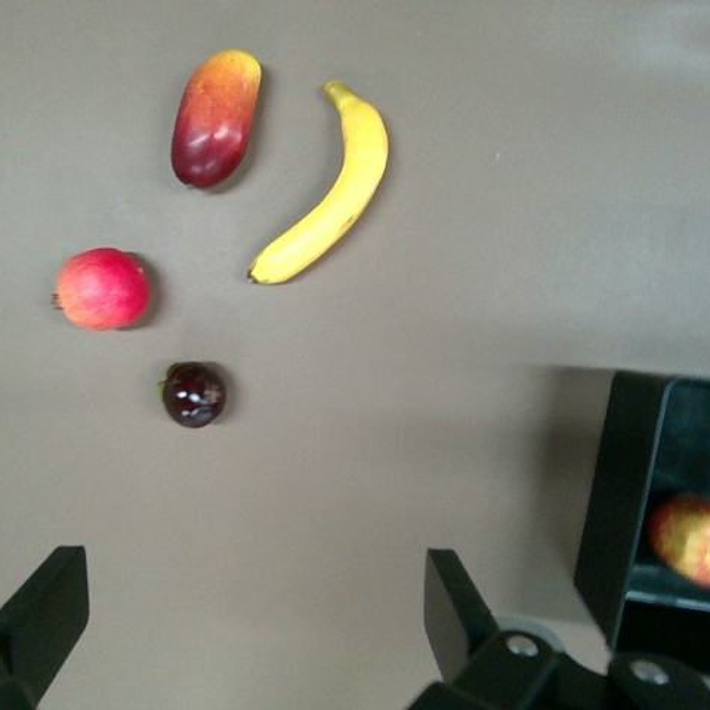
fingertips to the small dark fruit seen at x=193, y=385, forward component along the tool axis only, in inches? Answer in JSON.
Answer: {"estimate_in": 14.0}
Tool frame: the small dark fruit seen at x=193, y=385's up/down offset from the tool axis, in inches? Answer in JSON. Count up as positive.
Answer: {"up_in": 0.4}
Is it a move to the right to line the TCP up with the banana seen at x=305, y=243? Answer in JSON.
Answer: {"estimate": true}
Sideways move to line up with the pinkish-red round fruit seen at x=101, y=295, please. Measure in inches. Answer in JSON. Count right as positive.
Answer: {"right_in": -6.2}
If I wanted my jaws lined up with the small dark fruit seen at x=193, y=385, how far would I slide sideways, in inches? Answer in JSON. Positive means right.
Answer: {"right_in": -3.1}
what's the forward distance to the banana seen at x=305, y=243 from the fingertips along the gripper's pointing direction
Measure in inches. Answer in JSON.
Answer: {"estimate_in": 13.9}
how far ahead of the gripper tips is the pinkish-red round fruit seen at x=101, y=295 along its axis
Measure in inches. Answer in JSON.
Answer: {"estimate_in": 13.6}
